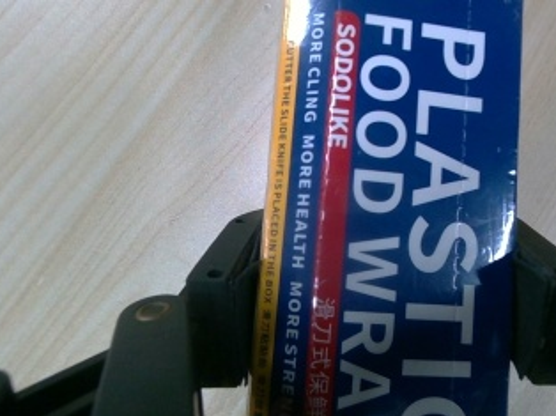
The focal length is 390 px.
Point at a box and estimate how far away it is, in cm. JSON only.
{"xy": [383, 331], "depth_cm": 6.5}
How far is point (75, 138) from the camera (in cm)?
12.7
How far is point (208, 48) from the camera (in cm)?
13.0
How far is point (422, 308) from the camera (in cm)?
6.5
